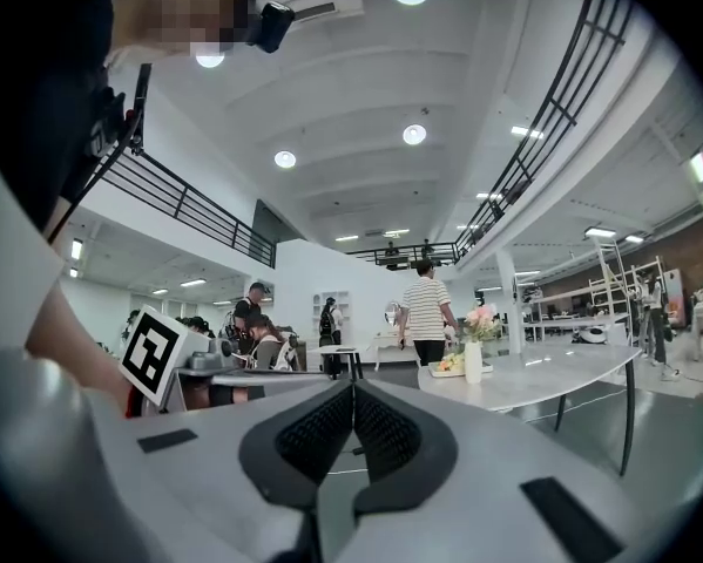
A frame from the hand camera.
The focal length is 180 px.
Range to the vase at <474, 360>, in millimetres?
570 mm.
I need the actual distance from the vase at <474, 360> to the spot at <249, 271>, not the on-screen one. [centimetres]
465.7 cm.
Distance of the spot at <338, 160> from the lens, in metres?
4.949 m.
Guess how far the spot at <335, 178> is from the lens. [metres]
5.640 m.
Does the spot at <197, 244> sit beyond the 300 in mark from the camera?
No.
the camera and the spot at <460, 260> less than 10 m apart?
Yes.
